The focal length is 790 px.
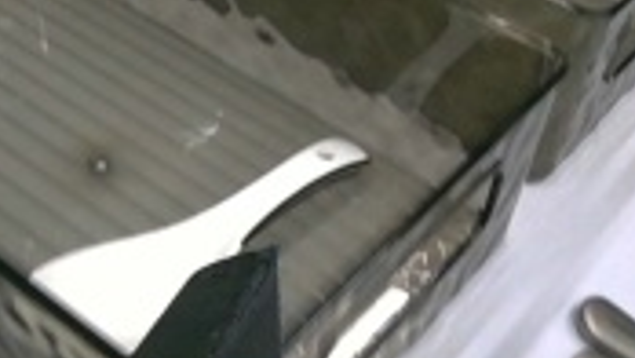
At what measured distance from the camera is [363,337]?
8.18 inches

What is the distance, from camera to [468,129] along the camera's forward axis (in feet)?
0.93

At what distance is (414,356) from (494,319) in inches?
1.25

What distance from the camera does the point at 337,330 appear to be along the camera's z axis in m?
0.17

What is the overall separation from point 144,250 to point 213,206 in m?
0.04

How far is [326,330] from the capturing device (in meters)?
0.17

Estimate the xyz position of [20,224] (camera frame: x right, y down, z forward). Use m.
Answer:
(-0.096, 0.016, 0.272)

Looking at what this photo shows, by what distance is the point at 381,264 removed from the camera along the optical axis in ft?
0.58

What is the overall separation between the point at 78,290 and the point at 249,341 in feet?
0.52

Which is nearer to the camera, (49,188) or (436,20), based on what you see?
(436,20)

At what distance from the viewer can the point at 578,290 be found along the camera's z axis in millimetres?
266

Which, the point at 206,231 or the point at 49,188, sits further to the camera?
the point at 49,188

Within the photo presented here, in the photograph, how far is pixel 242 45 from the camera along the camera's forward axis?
0.34 metres

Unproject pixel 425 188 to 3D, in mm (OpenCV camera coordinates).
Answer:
(40, 4, 294)

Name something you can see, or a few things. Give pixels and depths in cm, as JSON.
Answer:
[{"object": "spoon", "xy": [187, 239], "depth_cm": 25.6}]

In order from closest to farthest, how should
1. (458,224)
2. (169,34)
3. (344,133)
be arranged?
(458,224), (344,133), (169,34)

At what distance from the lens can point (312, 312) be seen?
160 mm

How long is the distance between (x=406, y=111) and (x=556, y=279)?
83mm
